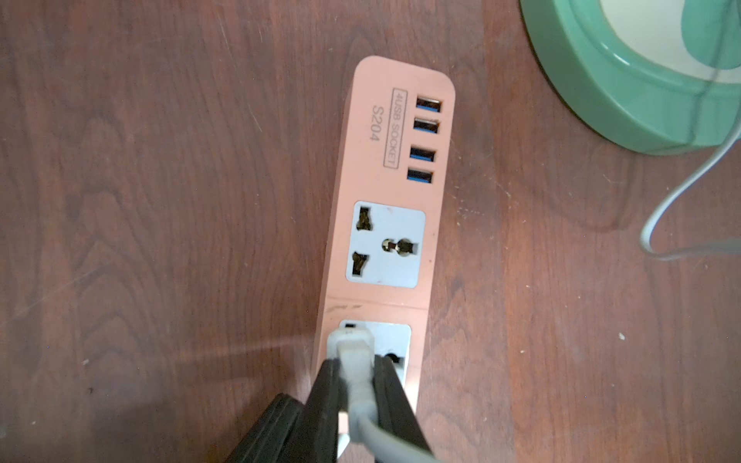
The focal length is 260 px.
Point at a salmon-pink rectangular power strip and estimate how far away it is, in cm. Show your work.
Location: (395, 142)
Edges: (330, 224), (437, 238)
Size in pixels = sqrt((437 - 330)^2 + (238 - 224)^2) = 108 px
Actual size ≈ 4.7 cm
Depth = focal length * actual size / size in pixels = 260 * 4.7 / 108 = 11.3 cm
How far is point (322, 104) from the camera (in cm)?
15.1
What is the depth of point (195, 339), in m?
0.137
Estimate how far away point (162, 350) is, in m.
0.134
